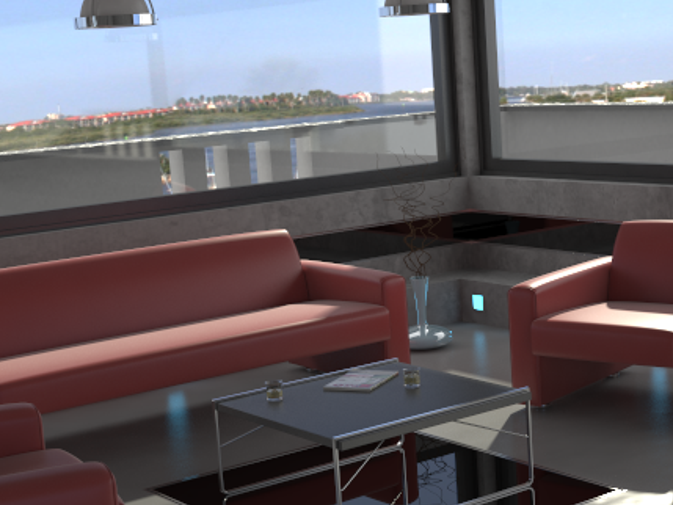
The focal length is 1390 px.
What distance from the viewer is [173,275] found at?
7810 millimetres

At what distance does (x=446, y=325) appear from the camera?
9598 millimetres

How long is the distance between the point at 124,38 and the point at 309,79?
4.49 feet

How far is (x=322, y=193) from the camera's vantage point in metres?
9.44

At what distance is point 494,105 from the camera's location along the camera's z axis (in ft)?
32.8

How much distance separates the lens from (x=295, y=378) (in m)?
8.32

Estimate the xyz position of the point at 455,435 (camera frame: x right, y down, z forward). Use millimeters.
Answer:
(590, 904, 6833)

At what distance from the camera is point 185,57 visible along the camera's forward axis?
349 inches

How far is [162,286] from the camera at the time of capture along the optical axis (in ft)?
25.4

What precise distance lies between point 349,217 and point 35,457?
4.66 m

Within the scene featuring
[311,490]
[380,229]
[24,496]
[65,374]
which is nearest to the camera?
[24,496]

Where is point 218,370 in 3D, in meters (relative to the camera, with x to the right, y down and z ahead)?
(-0.59, 0.60, 7.02)

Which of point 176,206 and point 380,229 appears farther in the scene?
point 380,229

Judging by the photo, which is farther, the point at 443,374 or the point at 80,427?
the point at 80,427

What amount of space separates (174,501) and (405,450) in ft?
3.81

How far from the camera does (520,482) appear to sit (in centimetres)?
602

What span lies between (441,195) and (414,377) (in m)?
3.98

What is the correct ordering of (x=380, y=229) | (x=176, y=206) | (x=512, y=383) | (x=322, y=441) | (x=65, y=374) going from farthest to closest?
1. (x=380, y=229)
2. (x=176, y=206)
3. (x=512, y=383)
4. (x=65, y=374)
5. (x=322, y=441)

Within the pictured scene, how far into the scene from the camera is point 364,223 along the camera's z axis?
9574mm

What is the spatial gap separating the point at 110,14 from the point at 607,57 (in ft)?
12.3

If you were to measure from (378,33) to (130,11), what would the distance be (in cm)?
339

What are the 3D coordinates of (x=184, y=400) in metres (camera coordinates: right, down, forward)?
(-0.86, 0.85, 7.98)
